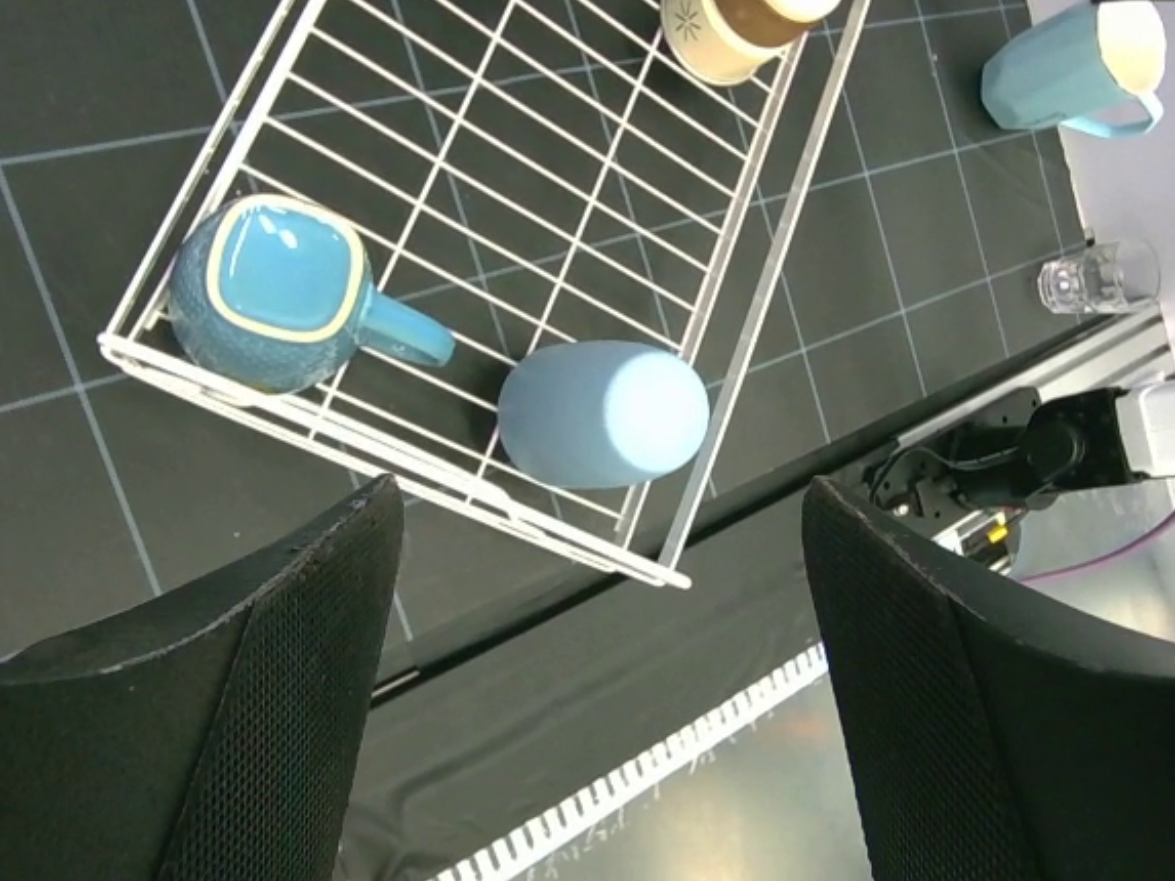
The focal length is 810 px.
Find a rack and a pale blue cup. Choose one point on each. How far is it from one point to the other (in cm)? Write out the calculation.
Rack: at (487, 103), depth ≈ 47.4 cm
Pale blue cup: at (1094, 58), depth ≈ 56.9 cm
Difference across the image ≈ 42.3 cm
Depth difference = 56.9 - 47.4 = 9.5 cm
Straight-line distance = √(difference across the image² + depth difference²) = √(42.3² + 9.5²) = 43.4 cm
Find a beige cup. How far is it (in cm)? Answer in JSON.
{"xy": [743, 1], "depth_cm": 42.3}
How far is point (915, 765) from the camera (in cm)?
9.5
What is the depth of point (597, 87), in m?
0.51
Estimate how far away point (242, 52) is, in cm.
41.5
